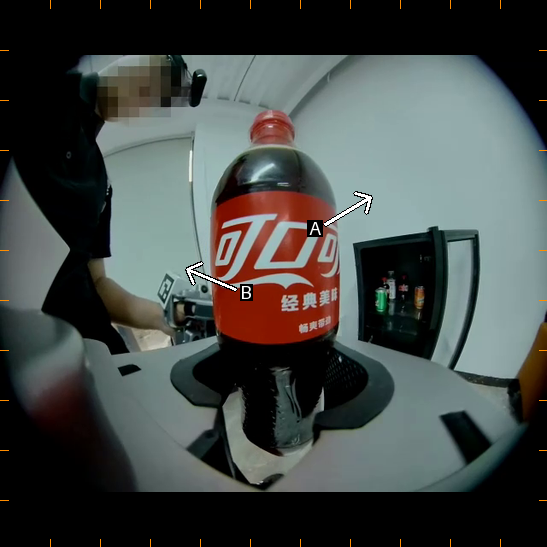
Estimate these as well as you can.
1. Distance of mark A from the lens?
72.6 centimetres
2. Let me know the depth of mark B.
88.3 centimetres
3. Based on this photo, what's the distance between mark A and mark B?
145.6 centimetres
